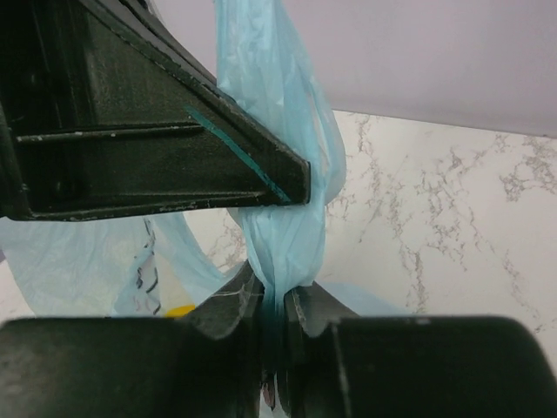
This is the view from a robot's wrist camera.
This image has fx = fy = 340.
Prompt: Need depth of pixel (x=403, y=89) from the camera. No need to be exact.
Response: around 58 centimetres

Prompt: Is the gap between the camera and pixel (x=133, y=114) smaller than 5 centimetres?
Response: no

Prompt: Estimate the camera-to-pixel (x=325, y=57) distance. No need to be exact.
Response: around 62 centimetres

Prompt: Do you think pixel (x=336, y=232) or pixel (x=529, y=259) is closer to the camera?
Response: pixel (x=529, y=259)

